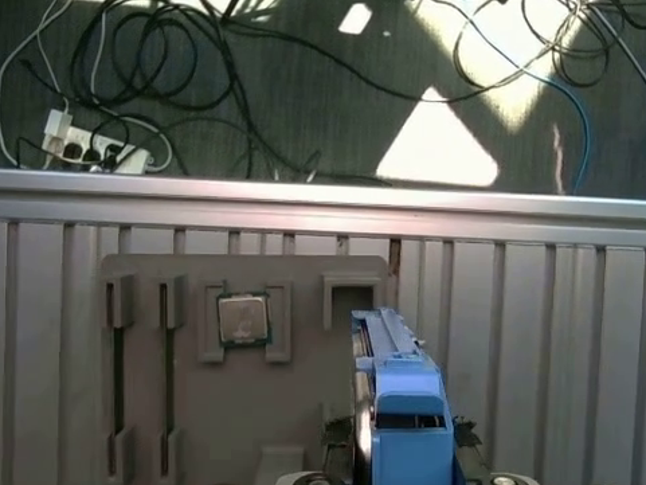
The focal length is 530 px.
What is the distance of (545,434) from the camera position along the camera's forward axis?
394 mm

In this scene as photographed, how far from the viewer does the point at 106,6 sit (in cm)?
122.3

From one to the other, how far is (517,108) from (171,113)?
791mm

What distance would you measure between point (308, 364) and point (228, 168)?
2.926 ft

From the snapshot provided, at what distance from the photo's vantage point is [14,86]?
123.2 centimetres

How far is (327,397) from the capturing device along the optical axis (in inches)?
15.23

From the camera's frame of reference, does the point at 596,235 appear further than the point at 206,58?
No

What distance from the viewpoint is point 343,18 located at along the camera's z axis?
1.209 metres

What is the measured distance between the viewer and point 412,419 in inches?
5.31

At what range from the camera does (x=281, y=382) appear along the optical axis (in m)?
0.387

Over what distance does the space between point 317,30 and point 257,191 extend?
929 millimetres

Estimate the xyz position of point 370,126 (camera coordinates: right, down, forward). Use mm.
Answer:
(108, -263, 1212)

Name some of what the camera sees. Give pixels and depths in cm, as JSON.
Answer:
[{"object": "processor chip", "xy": [243, 317], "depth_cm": 37.6}, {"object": "disk", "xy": [407, 427], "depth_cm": 13.4}, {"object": "grey fixture tray", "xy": [180, 282], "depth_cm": 37.6}]

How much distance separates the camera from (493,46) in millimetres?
1203

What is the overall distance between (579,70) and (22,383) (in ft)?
4.100

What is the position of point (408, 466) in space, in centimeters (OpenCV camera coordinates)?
(2.2, 5.6, 13.0)

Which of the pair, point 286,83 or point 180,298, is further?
point 286,83

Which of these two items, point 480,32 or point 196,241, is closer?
point 196,241
